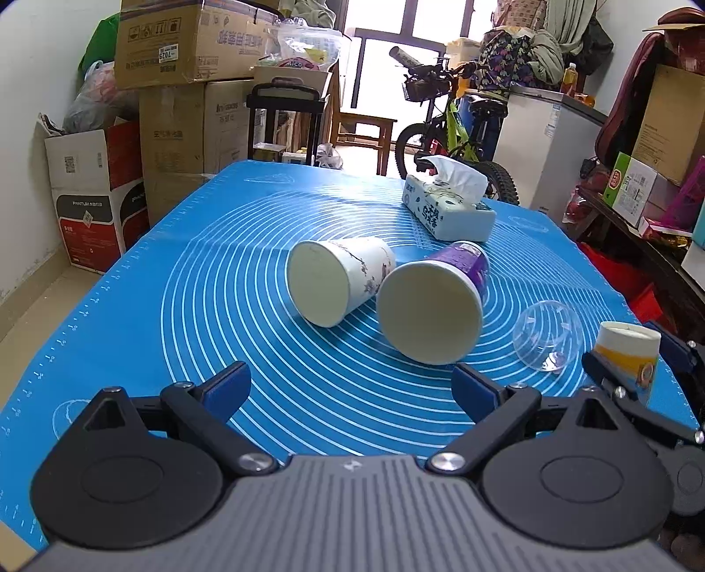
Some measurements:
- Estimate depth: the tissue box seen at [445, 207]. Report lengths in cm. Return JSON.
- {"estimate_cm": 38.9}
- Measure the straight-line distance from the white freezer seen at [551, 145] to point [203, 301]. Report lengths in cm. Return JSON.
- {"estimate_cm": 141.5}
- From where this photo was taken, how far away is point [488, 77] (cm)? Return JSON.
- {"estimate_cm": 151.5}
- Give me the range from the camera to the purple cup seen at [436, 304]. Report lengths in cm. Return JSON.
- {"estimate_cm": 21.7}
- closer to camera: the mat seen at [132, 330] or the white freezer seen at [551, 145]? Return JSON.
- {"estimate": "mat"}
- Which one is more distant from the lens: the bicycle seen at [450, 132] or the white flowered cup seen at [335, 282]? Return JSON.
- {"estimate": "bicycle"}
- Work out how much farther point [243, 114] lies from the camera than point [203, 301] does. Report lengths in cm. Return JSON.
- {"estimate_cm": 52.8}
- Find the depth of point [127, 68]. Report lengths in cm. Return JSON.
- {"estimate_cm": 50.8}
